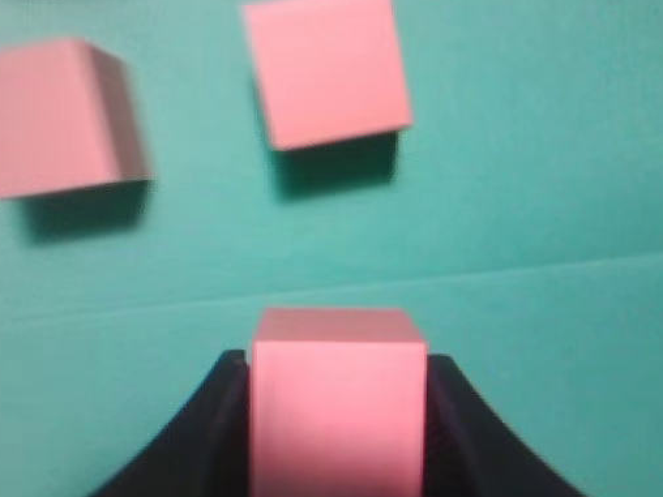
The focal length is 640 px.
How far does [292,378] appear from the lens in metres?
0.11

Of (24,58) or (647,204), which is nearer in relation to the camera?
(24,58)

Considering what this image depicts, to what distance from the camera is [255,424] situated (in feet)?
0.34

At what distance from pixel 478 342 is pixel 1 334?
0.12 metres

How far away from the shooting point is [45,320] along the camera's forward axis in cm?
16.7

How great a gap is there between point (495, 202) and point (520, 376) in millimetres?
46

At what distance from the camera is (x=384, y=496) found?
109 mm

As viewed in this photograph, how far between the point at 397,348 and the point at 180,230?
76 mm

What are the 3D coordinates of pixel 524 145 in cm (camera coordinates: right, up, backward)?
(4.8, 2.5, -15.7)

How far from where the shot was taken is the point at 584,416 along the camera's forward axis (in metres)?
0.17

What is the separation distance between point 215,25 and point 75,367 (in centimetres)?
9.4

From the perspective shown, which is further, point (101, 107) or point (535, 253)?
point (535, 253)

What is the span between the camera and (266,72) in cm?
12.6

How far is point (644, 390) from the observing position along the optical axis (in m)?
0.17

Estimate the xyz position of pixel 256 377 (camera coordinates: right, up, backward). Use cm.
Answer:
(-1.2, -2.1, -10.7)

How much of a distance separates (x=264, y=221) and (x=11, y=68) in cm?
6.5

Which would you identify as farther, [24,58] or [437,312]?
[437,312]

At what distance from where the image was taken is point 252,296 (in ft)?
0.54

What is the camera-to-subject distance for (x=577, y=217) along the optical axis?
0.525ft

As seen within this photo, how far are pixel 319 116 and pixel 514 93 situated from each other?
55mm

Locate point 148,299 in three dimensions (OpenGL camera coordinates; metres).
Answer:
(-0.047, -0.013, -0.166)
